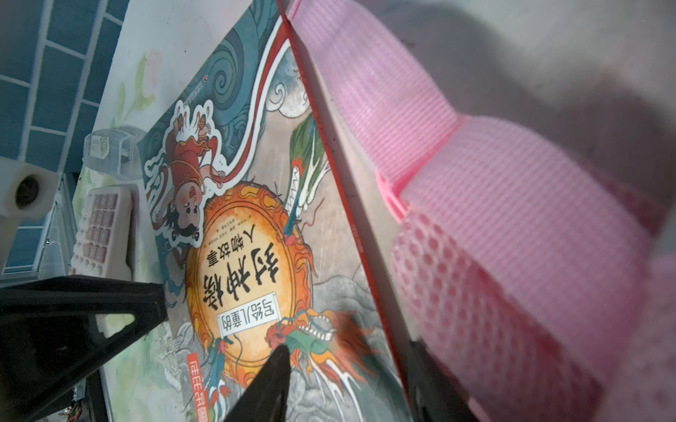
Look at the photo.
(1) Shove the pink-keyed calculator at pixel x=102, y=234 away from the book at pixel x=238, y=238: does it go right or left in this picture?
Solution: left
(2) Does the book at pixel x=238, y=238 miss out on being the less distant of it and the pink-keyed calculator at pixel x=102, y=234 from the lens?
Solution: no
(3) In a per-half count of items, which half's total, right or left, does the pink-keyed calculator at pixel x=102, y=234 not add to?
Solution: right
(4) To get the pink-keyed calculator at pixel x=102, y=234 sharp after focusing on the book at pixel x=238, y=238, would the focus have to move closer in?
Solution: no
